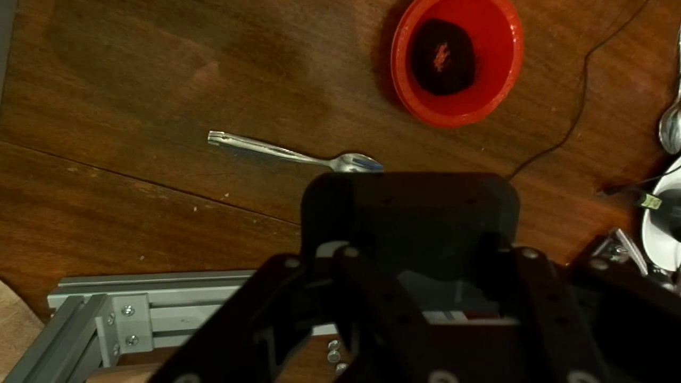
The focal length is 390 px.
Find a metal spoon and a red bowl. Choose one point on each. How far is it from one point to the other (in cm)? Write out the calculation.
Metal spoon: pixel (276, 151), depth: about 45.3 cm
Red bowl: pixel (498, 53), depth: about 44.4 cm
Gap in the image plane: about 27.6 cm
Depth gap = 45.3 - 44.4 = 0.9 cm
Distance = sqrt(gap in the image plane^2 + depth gap^2) = sqrt(27.6^2 + 0.9^2) = 27.6 cm
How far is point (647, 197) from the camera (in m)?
0.54
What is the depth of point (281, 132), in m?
0.45
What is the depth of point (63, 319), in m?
0.39
